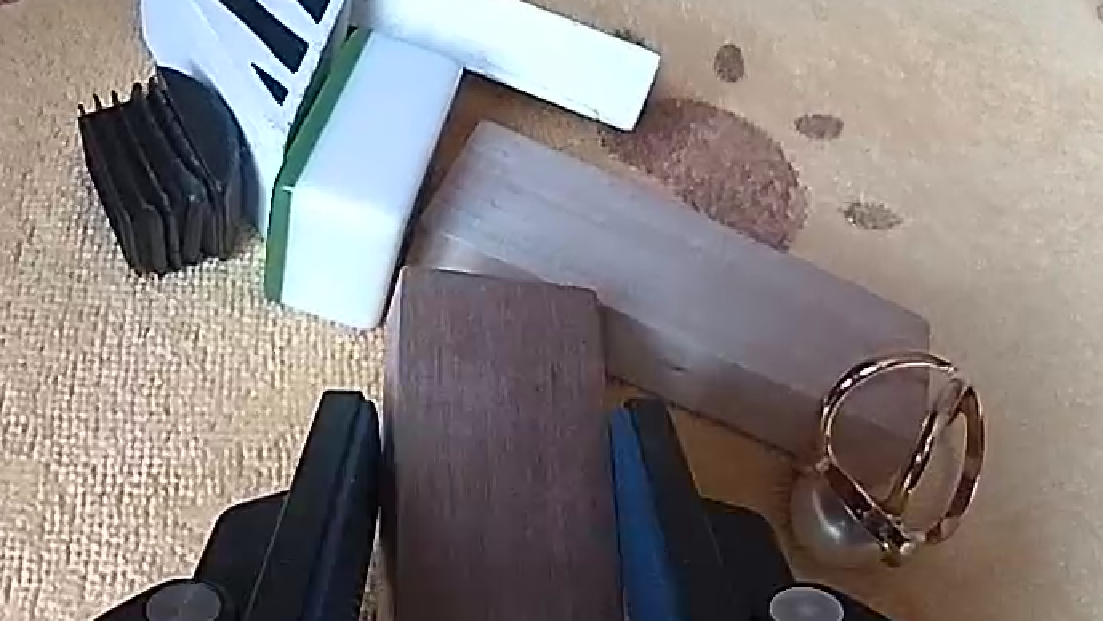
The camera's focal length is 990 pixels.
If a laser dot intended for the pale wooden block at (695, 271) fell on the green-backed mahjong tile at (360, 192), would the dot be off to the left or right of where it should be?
Left

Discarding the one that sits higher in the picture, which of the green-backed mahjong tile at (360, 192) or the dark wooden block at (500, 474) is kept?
The dark wooden block

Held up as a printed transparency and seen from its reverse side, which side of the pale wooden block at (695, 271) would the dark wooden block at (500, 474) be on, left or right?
Right

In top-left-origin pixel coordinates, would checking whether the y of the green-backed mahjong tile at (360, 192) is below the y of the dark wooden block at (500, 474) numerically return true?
Yes

